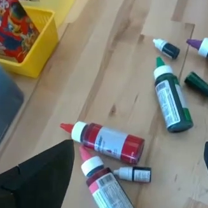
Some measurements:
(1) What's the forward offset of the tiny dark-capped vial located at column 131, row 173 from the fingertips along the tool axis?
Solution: Something like 12 centimeters.
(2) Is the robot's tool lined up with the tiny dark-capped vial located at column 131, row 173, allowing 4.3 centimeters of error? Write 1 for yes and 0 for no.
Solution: 0
